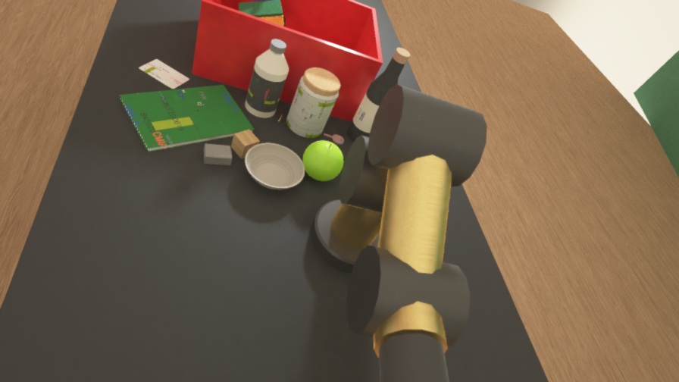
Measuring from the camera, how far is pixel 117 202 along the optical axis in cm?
65.3

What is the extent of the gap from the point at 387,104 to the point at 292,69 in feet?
1.388

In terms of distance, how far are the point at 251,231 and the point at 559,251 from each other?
7.685 feet

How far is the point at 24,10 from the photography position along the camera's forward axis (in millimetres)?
2183

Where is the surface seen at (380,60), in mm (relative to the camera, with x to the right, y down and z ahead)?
(87, -282, 902)

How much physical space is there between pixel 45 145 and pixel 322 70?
1.453m

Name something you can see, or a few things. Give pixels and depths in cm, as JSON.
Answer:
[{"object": "book", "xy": [184, 116], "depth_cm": 81.0}, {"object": "sponge", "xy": [264, 10], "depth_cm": 92.7}, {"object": "bottle", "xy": [377, 95], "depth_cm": 87.1}, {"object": "bowl", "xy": [274, 166], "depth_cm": 82.0}]

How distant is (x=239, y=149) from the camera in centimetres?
79.9

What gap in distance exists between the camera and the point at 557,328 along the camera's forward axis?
209.3cm

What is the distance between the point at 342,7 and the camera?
1.061 m

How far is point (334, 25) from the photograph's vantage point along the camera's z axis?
109.5 cm

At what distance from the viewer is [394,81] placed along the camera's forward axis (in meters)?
0.858

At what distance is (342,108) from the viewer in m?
0.984

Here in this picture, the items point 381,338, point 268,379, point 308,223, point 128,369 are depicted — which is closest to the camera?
point 381,338

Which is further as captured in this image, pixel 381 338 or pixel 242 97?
pixel 242 97

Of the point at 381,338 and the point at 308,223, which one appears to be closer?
the point at 381,338

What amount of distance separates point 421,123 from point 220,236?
1.236 feet

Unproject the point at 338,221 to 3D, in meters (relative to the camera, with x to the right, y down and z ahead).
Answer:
(-0.002, 0.052, 0.708)
